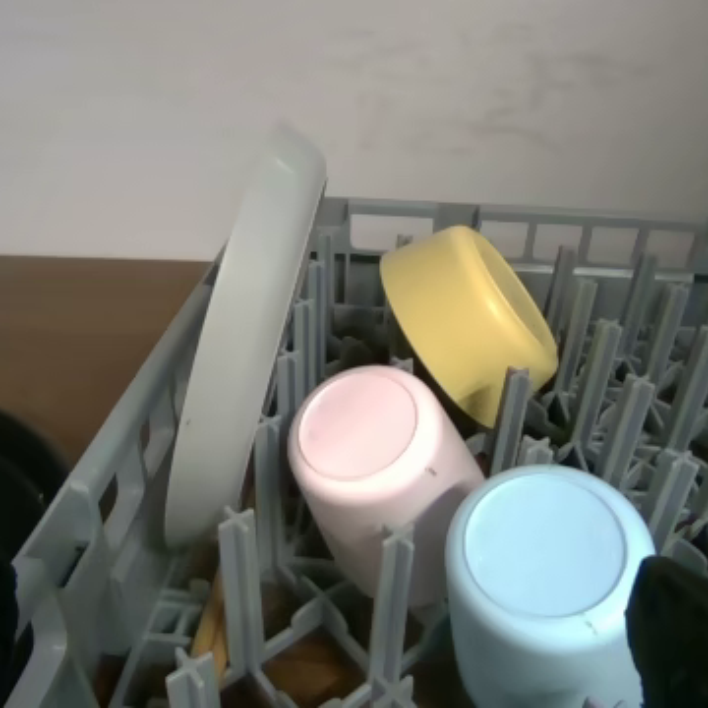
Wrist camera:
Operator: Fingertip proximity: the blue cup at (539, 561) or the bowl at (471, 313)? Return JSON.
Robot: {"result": "blue cup"}
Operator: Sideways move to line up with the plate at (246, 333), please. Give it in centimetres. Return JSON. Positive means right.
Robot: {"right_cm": -2.4}
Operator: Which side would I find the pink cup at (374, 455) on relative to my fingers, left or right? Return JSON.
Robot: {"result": "right"}
